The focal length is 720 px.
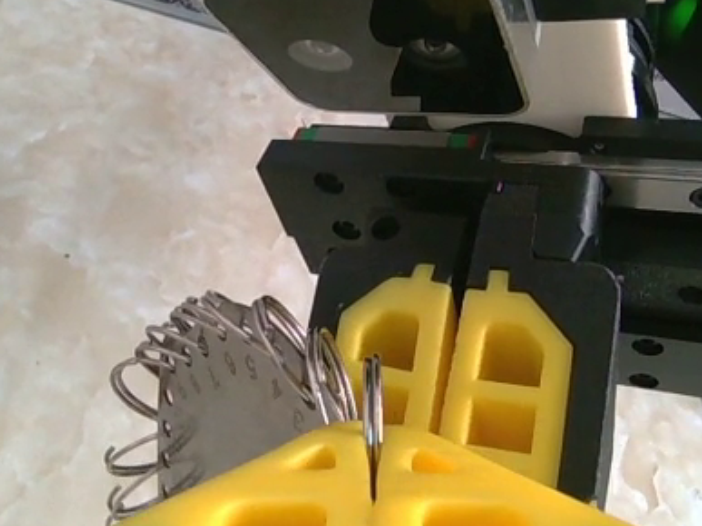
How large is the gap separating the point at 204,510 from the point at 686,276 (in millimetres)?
108

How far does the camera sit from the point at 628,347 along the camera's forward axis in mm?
160

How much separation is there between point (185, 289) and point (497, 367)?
33.3 cm

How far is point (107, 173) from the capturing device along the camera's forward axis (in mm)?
471

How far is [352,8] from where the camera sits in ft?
0.32

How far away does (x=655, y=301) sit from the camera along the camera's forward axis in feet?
0.49

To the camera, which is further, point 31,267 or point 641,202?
point 31,267

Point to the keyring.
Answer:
(218, 387)

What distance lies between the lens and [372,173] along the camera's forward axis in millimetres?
142

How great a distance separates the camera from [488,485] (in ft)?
0.25

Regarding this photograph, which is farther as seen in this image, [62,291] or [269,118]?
[269,118]

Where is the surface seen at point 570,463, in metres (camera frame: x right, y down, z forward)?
(0.034, 0.031, 0.112)

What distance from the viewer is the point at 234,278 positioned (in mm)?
452

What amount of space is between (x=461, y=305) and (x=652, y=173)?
0.144 ft

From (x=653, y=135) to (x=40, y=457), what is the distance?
320 mm

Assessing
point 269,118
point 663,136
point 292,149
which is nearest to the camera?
point 663,136

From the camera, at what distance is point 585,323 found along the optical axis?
117mm

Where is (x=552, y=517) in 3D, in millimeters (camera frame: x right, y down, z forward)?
(20, 25, 70)
